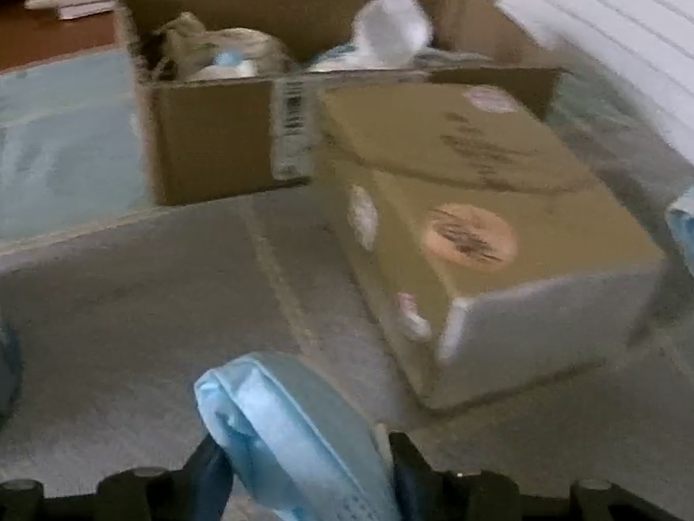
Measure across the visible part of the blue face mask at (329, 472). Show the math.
Physical size ≈ 2.7 cm
Edge pixels: (273, 510), (375, 442)
Size in the image = sqrt((375 - 273)^2 + (510 - 442)^2) = 123 px
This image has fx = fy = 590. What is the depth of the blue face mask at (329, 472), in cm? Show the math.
Depth = focal length * physical size / size in the image = 590 * 2.7 / 123 = 13.0 cm
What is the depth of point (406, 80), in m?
0.256
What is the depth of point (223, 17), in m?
0.335
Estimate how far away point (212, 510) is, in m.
0.113
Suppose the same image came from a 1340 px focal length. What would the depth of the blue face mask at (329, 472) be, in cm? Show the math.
Depth = focal length * physical size / size in the image = 1340 * 2.7 / 123 = 29.4 cm
